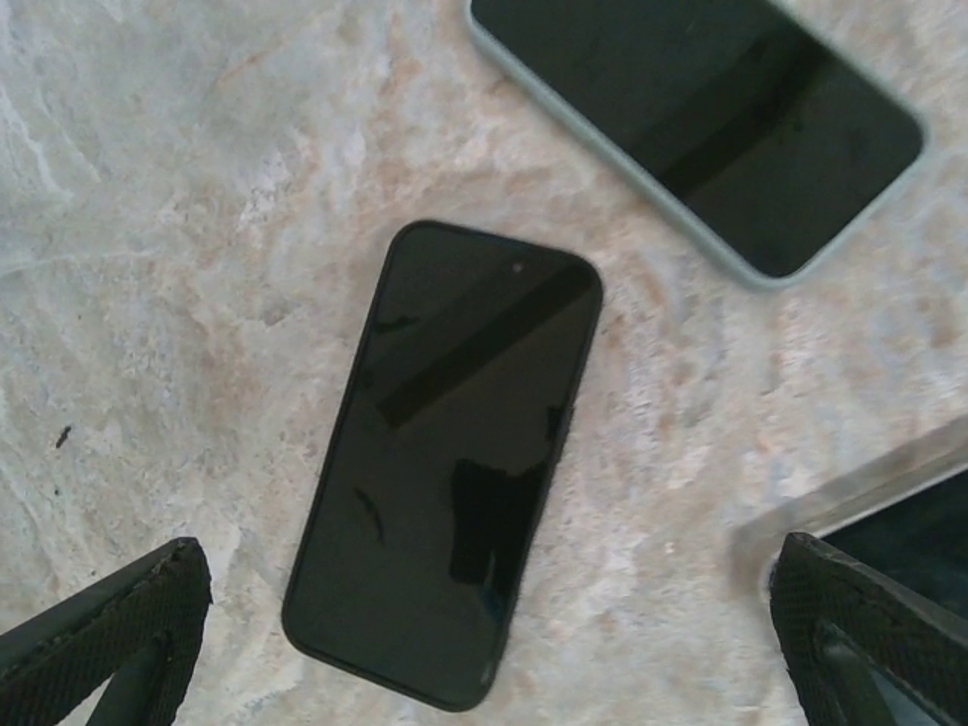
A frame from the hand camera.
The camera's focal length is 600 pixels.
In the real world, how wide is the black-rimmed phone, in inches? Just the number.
2.9
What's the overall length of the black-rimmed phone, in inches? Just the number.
5.9
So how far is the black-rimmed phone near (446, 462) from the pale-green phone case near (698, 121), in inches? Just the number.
5.4
